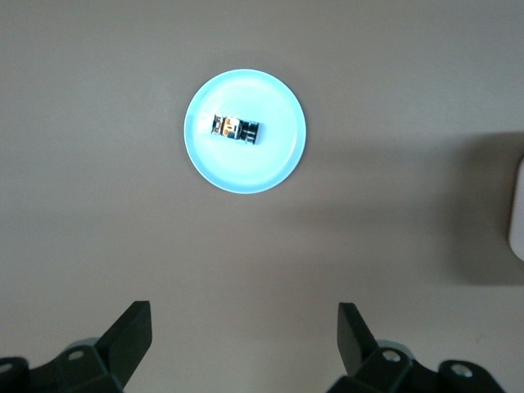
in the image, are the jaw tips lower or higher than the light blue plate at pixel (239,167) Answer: lower
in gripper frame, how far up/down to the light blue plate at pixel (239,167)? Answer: 8.4 cm up
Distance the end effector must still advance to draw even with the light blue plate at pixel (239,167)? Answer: 34.8 cm
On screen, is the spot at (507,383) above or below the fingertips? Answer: below
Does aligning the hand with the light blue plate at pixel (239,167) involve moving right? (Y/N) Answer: N
